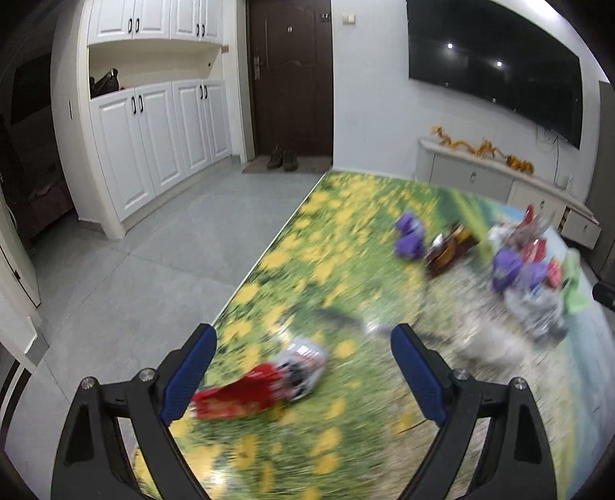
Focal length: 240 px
Work out how far the dark door at pixel column 291, row 77 is from the camera's viewpoint.
=> 177.2cm
How far away from the viewer does the crumpled white tissue at pixel column 491, row 348 sit?
=> 12.6cm
Depth of the table at pixel column 345, row 215 from the viewer?
=> 33.8cm
I wonder if pixel column 386, row 394 is further away from the camera than pixel column 287, row 81.
=> No
